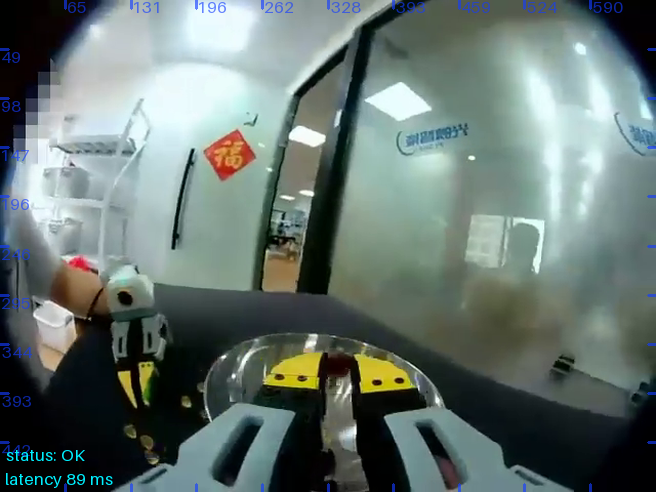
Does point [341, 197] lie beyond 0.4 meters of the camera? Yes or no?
yes
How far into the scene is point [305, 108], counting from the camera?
Somewhere near 1.495 meters.
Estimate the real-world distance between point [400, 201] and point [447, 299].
Around 0.304 meters, point to point.
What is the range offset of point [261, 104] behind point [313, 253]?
My estimate is 0.621 meters.
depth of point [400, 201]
It's roughly 0.596 meters from the lens.
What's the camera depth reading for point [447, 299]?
Point [447, 299] sits about 0.456 meters away.
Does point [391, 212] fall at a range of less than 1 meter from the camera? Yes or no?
yes
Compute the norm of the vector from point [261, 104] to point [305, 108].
Somewhere around 0.416 meters.
